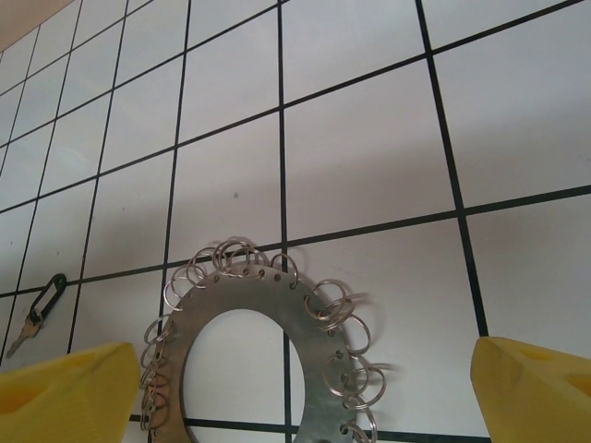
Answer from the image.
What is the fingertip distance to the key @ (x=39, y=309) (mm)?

Distance is 323 mm.

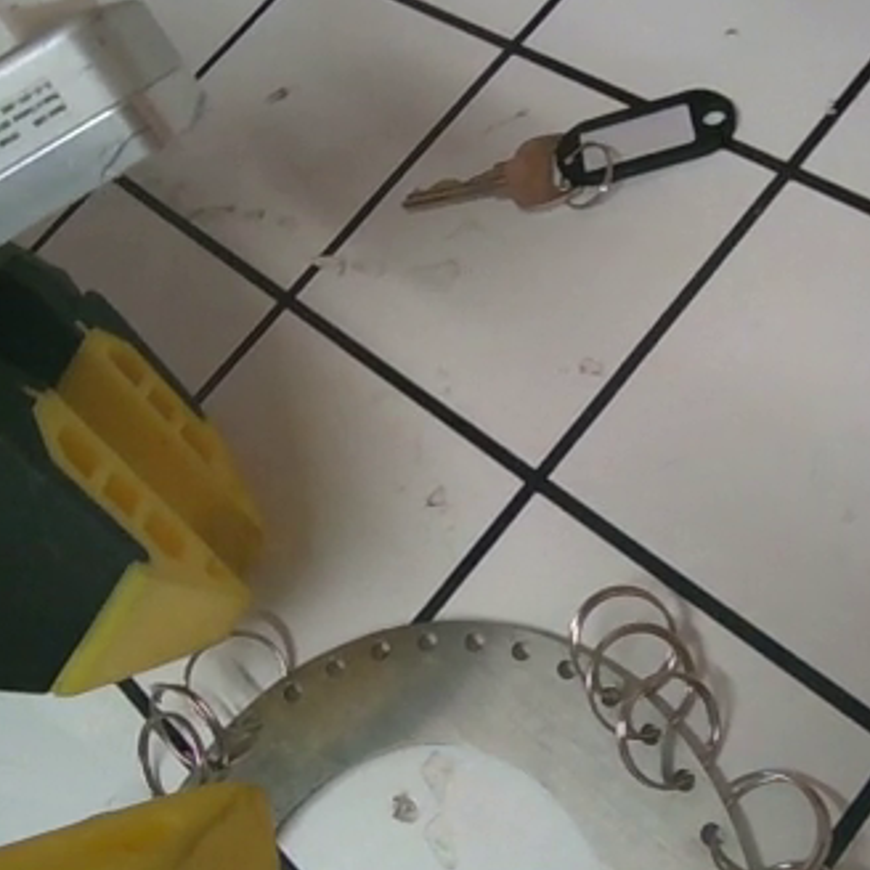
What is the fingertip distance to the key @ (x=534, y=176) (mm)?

Distance is 218 mm.

